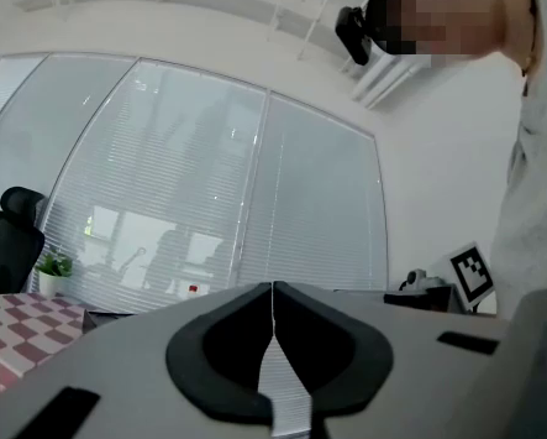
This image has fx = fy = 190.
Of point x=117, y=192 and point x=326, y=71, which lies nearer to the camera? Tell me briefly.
Closer: point x=117, y=192

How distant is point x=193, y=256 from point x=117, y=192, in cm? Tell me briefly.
Roughly 54.1 centimetres.

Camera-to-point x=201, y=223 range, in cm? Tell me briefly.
94.4 centimetres from the camera.

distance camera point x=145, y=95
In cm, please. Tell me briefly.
Depth: 95.4 centimetres.

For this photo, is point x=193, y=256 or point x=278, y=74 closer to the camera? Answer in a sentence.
Point x=193, y=256 is nearer.

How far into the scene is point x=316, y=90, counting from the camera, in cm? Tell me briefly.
Roughly 145.4 centimetres.

